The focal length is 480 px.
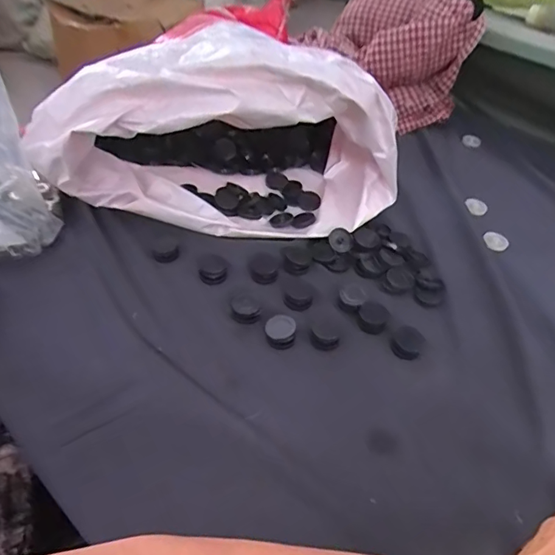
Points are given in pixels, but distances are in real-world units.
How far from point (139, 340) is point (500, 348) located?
0.396 meters

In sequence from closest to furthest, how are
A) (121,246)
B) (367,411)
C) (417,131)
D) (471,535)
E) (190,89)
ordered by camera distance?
1. (471,535)
2. (367,411)
3. (190,89)
4. (121,246)
5. (417,131)

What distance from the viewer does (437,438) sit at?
45.7cm

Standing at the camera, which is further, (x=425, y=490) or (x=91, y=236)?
(x=91, y=236)

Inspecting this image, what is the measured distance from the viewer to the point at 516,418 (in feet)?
1.566

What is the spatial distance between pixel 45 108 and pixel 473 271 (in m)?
0.567

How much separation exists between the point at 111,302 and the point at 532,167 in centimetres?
79.1

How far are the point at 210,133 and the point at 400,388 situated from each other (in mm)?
459

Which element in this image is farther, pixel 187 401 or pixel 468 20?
pixel 468 20

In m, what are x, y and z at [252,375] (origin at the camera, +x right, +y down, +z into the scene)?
(-0.025, 0.097, 0.470)

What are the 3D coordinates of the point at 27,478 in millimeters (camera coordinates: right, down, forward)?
(-227, 183, 433)

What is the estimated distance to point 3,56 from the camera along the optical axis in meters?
1.929

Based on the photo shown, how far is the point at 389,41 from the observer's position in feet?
2.635

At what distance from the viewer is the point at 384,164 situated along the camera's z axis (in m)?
0.631

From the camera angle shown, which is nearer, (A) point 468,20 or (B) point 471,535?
(B) point 471,535

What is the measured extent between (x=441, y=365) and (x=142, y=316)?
12.80 inches

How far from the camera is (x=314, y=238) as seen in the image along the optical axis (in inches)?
25.01

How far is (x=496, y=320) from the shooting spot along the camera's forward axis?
1.852ft

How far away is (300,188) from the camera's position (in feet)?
2.333

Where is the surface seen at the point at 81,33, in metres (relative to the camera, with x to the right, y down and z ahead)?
(-0.622, -0.775, 1.518)

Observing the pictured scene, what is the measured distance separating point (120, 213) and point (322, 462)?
37.2cm

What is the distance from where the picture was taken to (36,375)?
0.482 meters

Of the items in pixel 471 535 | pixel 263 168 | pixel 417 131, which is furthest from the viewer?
pixel 417 131
